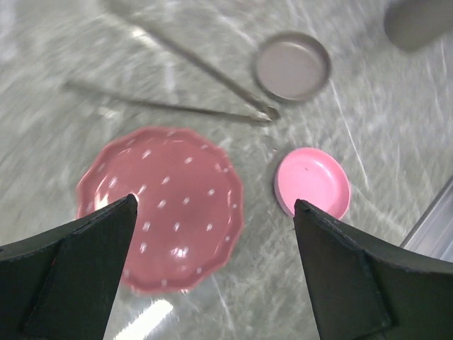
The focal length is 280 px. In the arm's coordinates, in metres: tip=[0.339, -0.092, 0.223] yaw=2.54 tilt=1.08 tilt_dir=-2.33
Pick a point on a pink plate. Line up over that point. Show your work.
Pink plate: pixel (185, 183)
Where the gripper would land: (175, 214)
Offset right in the picture ≈ 0.009 m
Offset up in the picture ≈ 0.038 m
Picture right, in the arm's axes = (cos(yaw), sin(yaw)) = (cos(2.54), sin(2.54)) = (-0.824, 0.566)
Picture up, in the arm's axes = (-sin(yaw), cos(yaw)) = (-0.566, -0.824)
Move = offset right × picture right + offset up × picture up = 0.009 × (-0.824, 0.566) + 0.038 × (-0.566, -0.824) = (-0.029, -0.026) m
Goal = tip + move = (0.339, -0.092) + (-0.029, -0.026) = (0.310, -0.118) m
Distance to move = √((-0.029)² + (-0.026)²) = 0.039 m
Lined up already (within 0.02 m)? 0.039 ≥ 0.02, so no
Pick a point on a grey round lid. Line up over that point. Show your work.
Grey round lid: pixel (291, 66)
Where the gripper would land: (175, 214)
Offset right in the picture ≈ 0.169 m
Offset up in the picture ≈ 0.229 m
Picture right, in the arm's axes = (cos(yaw), sin(yaw)) = (cos(2.54), sin(2.54)) = (-0.824, 0.566)
Picture up, in the arm's axes = (-sin(yaw), cos(yaw)) = (-0.566, -0.824)
Move = offset right × picture right + offset up × picture up = 0.169 × (-0.824, 0.566) + 0.229 × (-0.566, -0.824) = (-0.269, -0.093) m
Goal = tip + move = (0.339, -0.092) + (-0.269, -0.093) = (0.070, -0.185) m
Distance to move = √((-0.269)² + (-0.093)²) = 0.285 m
Lined up already (within 0.02 m)? 0.285 ≥ 0.02, so no
